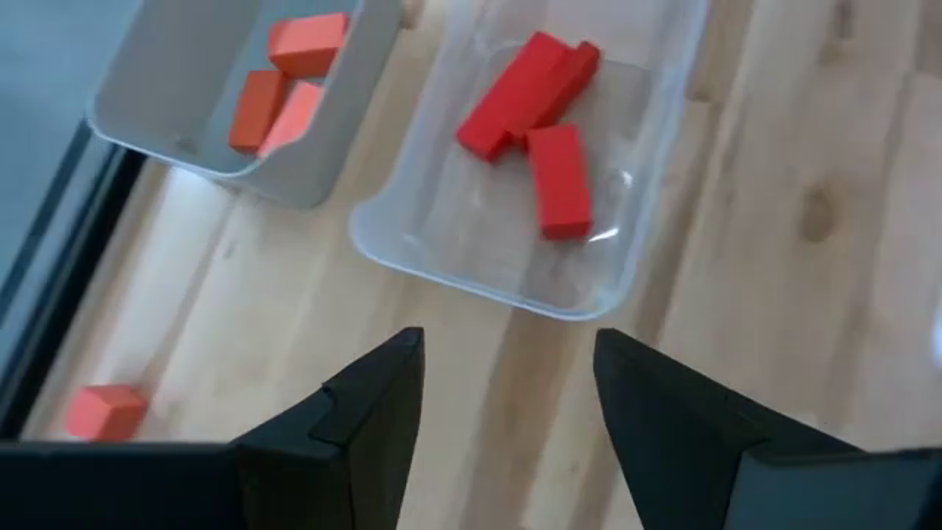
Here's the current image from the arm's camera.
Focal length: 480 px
Operator: If the red block @ 557,161 is handed over to where the orange cube @ 109,407 sits, which way does it travel in the image, right or left?
Robot: left
Operator: To close up the packing gap between the gripper and the orange cube @ 109,407, which direction should the orange cube @ 109,407 be pushed, as seen from the camera, right or left?
Robot: right
